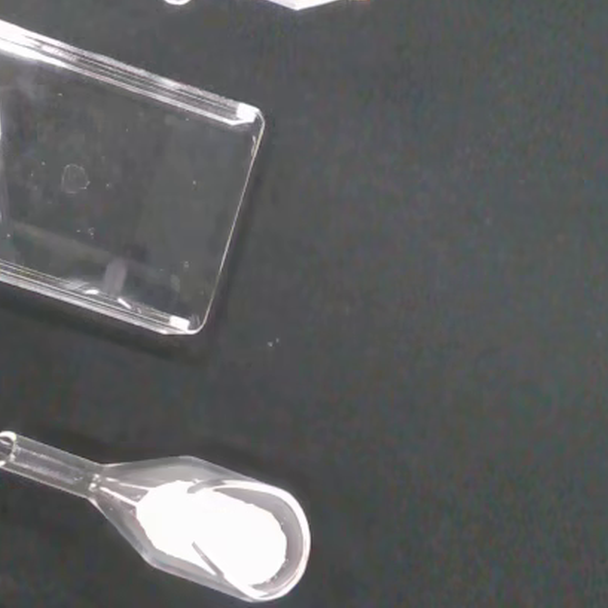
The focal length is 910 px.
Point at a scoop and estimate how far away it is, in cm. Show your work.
Pixel: (196, 526)
Edge pixels: (132, 548), (165, 458)
Size in pixels = √((165 - 132)² + (548 - 458)²) = 96 px
Physical size ≈ 3.0 cm
Depth = focal length × physical size / size in pixels = 910 × 3.0 / 96 = 28.4 cm
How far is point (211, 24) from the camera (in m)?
0.375
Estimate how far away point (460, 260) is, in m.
0.355
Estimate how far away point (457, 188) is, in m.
0.367
